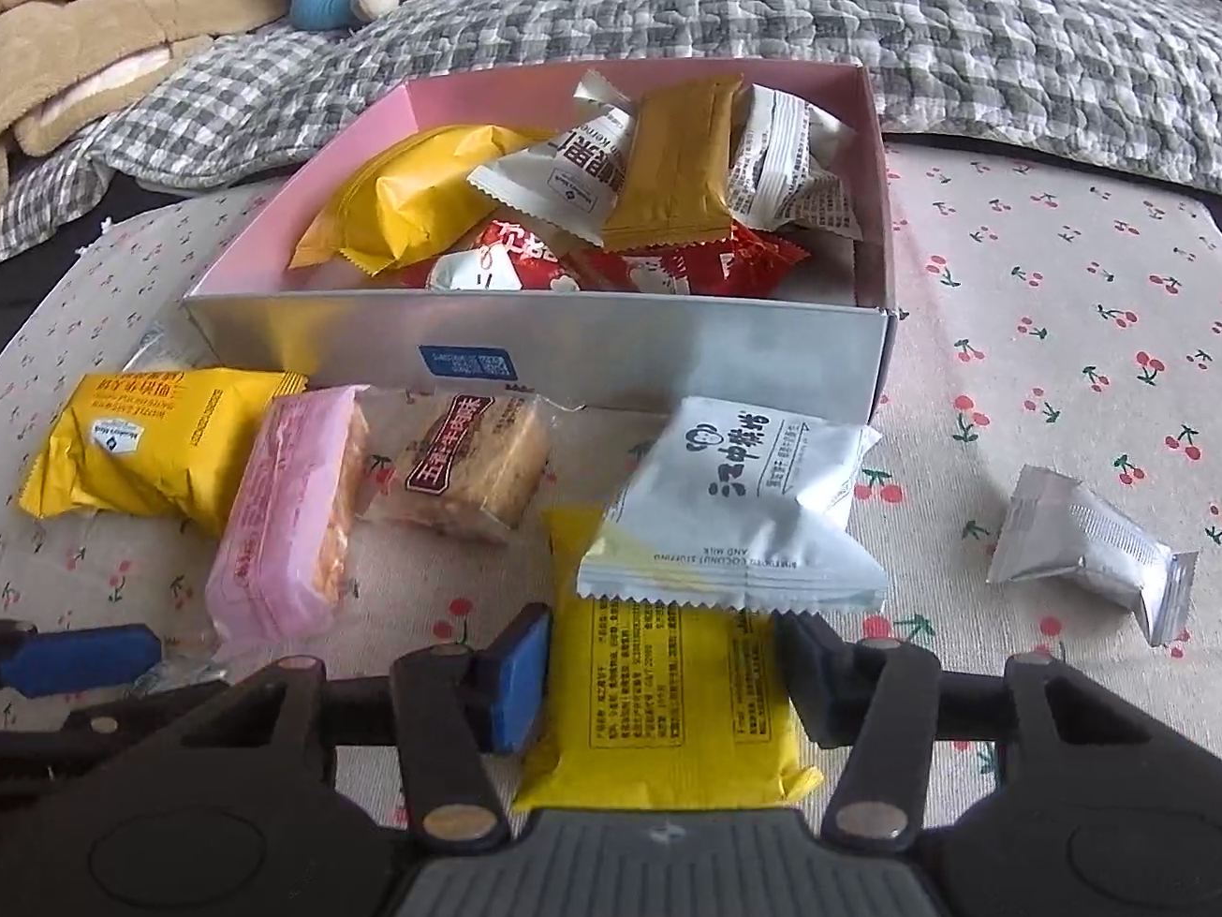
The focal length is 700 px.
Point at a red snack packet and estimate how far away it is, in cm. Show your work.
Position in the image: (744, 266)
Edge pixels: (570, 253), (797, 262)
Apparent size = sqrt((797 - 570)^2 + (262 - 253)^2) = 227 px
Actual size: about 7.7 cm
Depth = focal length * actual size / apparent size = 700 * 7.7 / 227 = 23.7 cm
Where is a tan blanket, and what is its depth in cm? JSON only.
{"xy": [146, 21], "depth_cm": 48.3}
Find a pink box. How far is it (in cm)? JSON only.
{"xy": [807, 350], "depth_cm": 18.3}
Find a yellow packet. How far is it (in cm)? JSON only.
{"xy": [162, 443], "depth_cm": 18.7}
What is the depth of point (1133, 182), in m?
0.300
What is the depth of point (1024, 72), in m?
0.290
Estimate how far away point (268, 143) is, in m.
0.375
